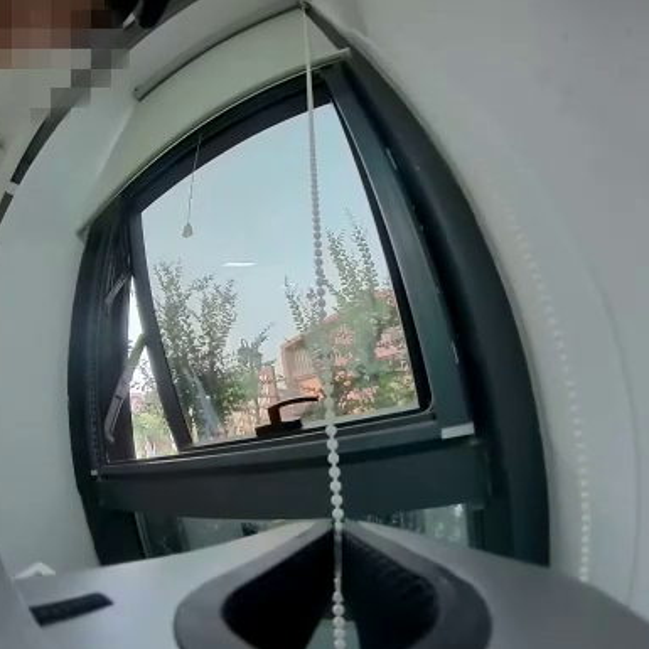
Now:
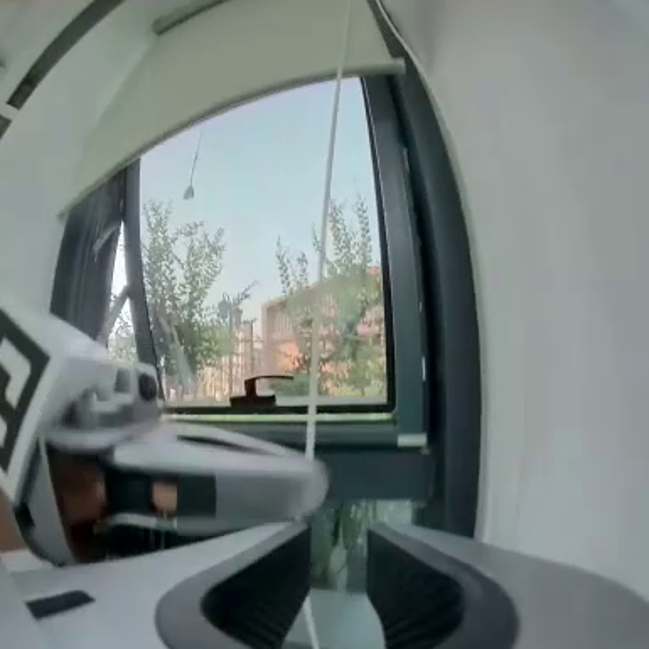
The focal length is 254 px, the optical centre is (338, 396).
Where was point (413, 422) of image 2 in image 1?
[455, 414]
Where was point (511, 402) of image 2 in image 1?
[561, 356]
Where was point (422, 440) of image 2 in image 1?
[469, 430]
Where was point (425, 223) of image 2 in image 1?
[421, 217]
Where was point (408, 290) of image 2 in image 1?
[420, 284]
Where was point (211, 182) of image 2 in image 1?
[214, 237]
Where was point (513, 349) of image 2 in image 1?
[545, 299]
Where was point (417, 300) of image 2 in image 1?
[431, 291]
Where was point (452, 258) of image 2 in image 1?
[456, 239]
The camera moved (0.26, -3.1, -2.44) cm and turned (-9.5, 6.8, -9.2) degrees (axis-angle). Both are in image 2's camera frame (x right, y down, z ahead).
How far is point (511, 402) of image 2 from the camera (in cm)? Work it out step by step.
Same point in image 1: (561, 356)
Lens distortion: too large to triangulate
Depth: about 16.9 cm
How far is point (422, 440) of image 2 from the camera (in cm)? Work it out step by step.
Same point in image 1: (469, 430)
Lens distortion: too large to triangulate
Depth: about 26.9 cm
